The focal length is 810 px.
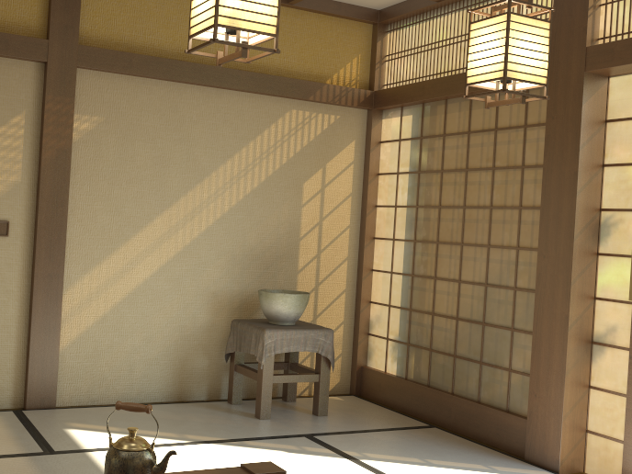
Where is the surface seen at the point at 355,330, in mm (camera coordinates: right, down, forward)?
(302, 728, 6413)

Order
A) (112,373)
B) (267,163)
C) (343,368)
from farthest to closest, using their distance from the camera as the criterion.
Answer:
(343,368), (267,163), (112,373)

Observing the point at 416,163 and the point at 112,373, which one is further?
the point at 416,163

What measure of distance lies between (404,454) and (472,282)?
1.27m

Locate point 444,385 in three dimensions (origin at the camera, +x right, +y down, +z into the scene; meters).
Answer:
(0.87, 1.01, 5.62)

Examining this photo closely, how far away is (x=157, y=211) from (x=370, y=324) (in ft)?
6.33

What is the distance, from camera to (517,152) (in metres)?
5.13

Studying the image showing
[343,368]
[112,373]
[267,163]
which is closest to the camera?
[112,373]

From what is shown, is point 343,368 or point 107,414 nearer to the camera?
point 107,414

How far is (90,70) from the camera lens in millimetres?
5290

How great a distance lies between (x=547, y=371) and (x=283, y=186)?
7.68 feet

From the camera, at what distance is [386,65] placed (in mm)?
6386

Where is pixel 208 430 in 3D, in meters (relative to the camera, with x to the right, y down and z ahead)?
(-0.65, 1.18, 4.93)

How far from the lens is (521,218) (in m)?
5.08

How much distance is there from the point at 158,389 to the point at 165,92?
2.06 meters

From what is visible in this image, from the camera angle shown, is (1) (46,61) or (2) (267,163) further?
(2) (267,163)

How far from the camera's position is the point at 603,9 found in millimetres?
4625

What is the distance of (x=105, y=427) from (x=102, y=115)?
2.03 m

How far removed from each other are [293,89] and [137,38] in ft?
3.97

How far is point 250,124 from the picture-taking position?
19.4 ft

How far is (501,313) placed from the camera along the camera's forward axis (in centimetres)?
519

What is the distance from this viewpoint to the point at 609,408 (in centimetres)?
460

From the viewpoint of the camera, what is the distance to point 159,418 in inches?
202
